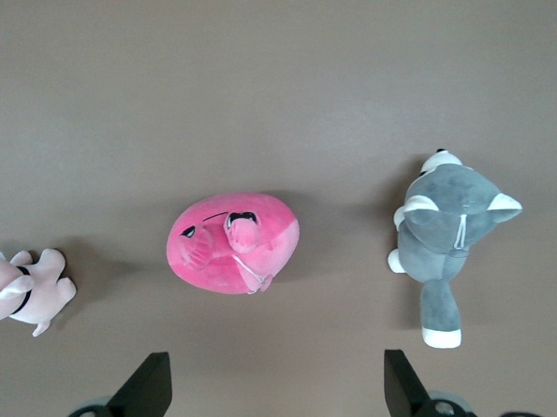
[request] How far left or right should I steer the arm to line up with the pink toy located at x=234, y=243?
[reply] 6.4 centimeters to the left
